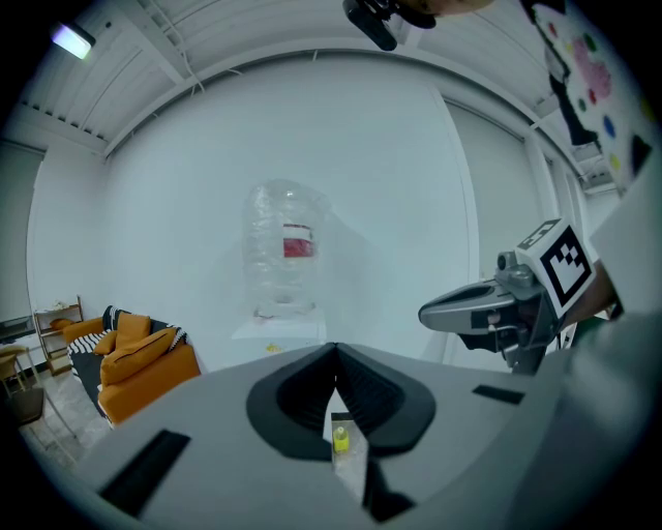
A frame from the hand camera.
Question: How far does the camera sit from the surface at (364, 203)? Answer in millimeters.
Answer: 722

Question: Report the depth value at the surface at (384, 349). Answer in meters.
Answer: 0.738

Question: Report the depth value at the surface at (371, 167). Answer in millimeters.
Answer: 714

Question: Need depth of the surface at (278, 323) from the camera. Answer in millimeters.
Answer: 480

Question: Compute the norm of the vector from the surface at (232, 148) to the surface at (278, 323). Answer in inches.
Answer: 40.6

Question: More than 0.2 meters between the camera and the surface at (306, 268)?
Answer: Yep.

